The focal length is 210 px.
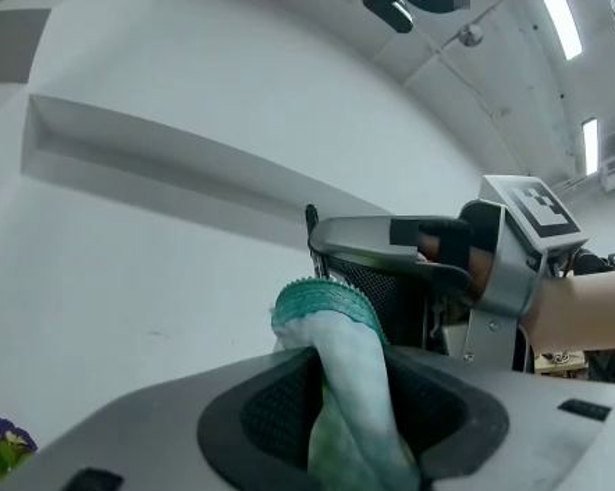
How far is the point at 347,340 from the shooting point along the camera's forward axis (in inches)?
3.78

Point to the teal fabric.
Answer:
(351, 405)

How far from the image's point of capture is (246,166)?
0.561 meters

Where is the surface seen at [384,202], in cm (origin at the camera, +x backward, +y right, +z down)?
(-70.2, 27.0, -15.5)

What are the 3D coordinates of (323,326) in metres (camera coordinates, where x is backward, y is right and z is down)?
(-0.101, 0.007, 0.040)

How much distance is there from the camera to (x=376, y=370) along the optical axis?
0.089m

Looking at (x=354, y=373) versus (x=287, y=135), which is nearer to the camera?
(x=354, y=373)

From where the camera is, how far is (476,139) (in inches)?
72.63

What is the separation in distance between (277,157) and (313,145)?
15.7 centimetres

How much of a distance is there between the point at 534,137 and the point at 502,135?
727mm

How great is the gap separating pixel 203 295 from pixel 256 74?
0.753 meters

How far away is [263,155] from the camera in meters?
0.535

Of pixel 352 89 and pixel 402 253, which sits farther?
pixel 352 89

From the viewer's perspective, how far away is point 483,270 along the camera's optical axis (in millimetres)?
96

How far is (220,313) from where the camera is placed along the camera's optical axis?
1.683ft

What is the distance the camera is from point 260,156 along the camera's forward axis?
0.528m

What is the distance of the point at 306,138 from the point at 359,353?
26.56 inches

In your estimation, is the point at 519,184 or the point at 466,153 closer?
the point at 519,184
